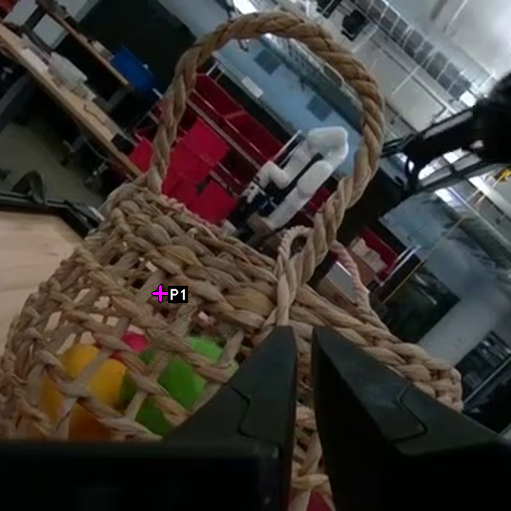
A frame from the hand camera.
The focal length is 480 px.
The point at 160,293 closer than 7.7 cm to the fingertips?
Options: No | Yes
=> No
